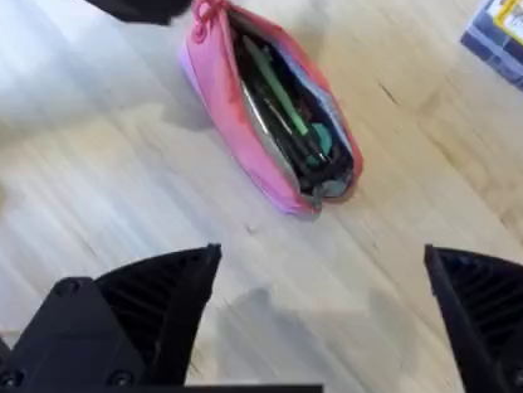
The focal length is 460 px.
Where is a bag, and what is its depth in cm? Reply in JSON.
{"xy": [214, 88], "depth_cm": 41.9}
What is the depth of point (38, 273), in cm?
43.9
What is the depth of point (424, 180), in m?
0.495
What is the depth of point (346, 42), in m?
0.507
